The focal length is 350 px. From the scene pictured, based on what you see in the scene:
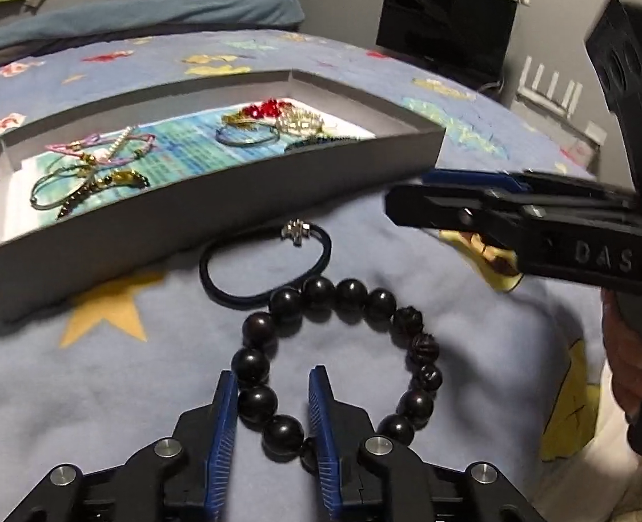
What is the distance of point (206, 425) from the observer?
8.2 cm

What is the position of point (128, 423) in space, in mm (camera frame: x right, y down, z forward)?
(-65, 55, 98)

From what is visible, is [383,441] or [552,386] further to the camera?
[552,386]

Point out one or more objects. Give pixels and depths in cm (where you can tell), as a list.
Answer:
- black bead bracelet (349, 294)
- dark screen (446, 26): 128.2 cm
- silver charm (296, 232): 16.8 cm
- grey tray (184, 226): 14.0 cm

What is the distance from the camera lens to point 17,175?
18.6cm

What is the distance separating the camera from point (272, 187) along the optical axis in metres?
0.161

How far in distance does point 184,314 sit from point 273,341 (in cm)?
3.8

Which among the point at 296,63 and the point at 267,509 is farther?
the point at 296,63

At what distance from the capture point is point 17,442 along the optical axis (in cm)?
7.5

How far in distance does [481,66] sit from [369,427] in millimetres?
1628

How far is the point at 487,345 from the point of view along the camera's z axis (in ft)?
0.532

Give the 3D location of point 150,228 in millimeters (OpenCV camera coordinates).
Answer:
(-67, -14, 129)

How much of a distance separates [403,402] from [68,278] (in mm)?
140

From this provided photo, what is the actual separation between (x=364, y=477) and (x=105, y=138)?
295 millimetres

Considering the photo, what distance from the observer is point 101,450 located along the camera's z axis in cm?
8.8

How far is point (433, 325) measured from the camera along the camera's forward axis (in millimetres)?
163

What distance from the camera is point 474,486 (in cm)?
6.3

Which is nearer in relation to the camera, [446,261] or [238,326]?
[238,326]
